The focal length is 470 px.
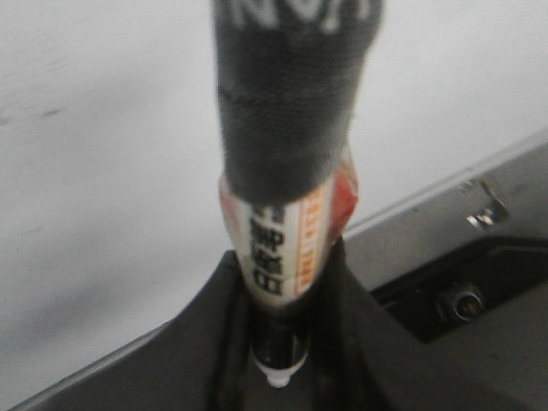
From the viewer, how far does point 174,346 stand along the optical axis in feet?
0.25

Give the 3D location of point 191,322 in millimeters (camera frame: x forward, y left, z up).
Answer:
(85, 15, -21)

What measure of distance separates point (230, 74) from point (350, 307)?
49 mm

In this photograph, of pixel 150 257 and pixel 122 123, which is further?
pixel 150 257

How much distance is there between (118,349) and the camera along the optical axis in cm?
37.3

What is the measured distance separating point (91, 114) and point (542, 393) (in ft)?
2.18

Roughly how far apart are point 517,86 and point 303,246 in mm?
286

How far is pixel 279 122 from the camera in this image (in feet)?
0.22

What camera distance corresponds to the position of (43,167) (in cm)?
21.6

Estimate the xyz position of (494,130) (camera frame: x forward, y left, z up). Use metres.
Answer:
(0.344, -0.164, 0.056)

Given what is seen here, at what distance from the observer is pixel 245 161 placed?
0.07 meters

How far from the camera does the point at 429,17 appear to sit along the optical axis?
9.20 inches

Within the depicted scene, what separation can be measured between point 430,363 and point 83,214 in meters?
0.21

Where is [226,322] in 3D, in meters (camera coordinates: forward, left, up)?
(0.086, 0.009, -0.021)

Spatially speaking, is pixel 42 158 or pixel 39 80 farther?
pixel 42 158

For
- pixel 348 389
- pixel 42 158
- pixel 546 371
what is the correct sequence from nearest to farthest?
pixel 348 389 < pixel 42 158 < pixel 546 371

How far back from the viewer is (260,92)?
6.4 centimetres

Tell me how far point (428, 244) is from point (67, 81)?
1010 millimetres

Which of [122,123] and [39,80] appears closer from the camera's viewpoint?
[39,80]

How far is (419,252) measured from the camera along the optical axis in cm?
108.7

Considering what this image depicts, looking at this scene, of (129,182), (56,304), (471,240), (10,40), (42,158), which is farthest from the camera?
(471,240)

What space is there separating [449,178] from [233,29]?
344mm

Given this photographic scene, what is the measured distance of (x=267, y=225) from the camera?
0.08 meters
